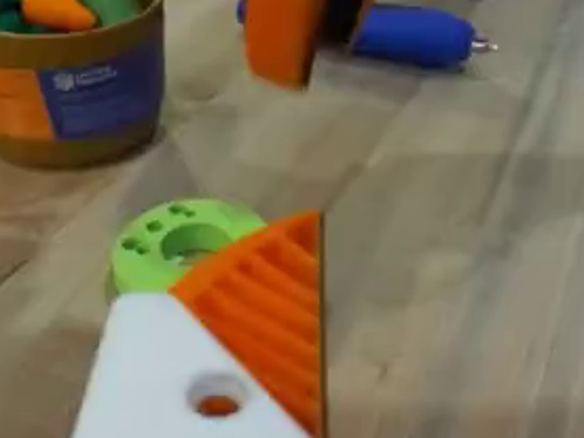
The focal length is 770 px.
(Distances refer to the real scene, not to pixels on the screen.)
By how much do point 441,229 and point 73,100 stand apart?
9.40 inches

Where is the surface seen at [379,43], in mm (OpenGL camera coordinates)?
(73, 145, -634)

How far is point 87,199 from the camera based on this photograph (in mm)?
488

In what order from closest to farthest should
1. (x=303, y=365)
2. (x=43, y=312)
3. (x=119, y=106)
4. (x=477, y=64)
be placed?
(x=303, y=365) < (x=43, y=312) < (x=119, y=106) < (x=477, y=64)

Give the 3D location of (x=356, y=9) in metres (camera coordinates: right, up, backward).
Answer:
(0.027, 0.087, -0.317)

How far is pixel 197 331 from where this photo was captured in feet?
0.477

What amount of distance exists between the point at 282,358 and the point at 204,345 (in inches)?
0.63

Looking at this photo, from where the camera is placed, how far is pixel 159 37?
19.67 inches

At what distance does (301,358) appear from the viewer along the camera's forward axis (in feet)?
0.487

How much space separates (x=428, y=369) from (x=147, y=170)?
238 millimetres

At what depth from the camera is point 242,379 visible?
0.441 feet

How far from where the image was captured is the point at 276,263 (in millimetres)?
172

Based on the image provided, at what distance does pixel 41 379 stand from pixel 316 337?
255mm

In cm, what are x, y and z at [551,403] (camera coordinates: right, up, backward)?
(12.3, -8.7, -36.3)

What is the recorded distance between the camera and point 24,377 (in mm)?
372

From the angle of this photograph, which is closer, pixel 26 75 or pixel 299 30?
pixel 299 30

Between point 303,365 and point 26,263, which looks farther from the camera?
point 26,263

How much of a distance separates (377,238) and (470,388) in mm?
119

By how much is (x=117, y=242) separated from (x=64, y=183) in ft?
0.343

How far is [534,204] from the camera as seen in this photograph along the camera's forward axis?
48.9cm

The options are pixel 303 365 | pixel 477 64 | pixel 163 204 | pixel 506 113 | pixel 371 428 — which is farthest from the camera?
pixel 477 64

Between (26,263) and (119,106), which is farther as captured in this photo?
(119,106)

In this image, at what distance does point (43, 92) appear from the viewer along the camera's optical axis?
0.469 m
